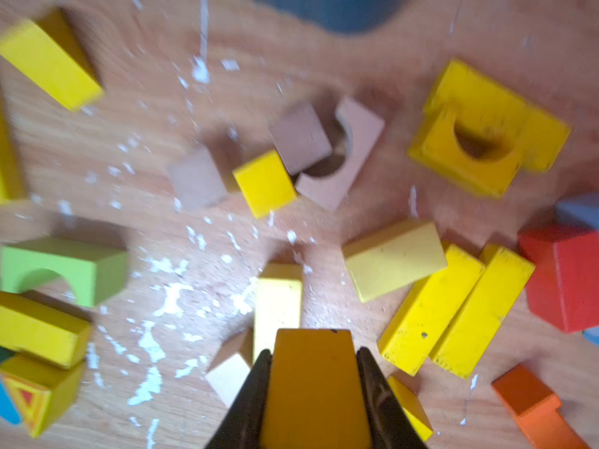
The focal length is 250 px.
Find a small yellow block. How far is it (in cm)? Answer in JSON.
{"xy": [462, 345], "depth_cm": 18.4}
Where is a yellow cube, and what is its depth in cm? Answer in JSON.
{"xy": [40, 47], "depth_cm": 15.3}
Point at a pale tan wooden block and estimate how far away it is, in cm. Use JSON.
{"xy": [325, 189], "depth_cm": 15.6}
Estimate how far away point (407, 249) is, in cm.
16.1
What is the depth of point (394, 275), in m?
0.163
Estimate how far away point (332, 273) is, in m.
0.193
